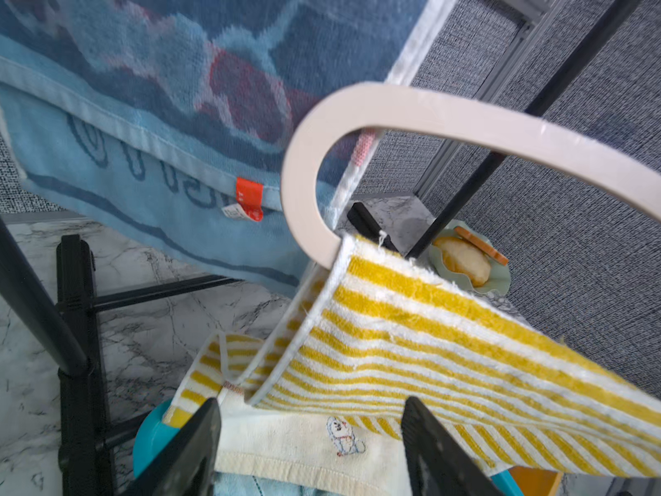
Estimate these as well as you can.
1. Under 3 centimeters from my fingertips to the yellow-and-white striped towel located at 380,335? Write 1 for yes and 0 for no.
0
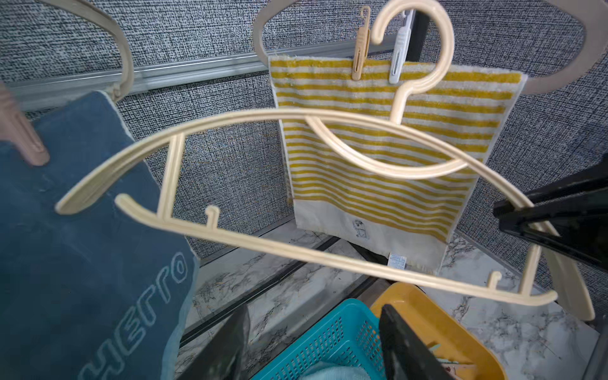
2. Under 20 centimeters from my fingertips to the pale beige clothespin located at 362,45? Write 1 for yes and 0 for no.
0
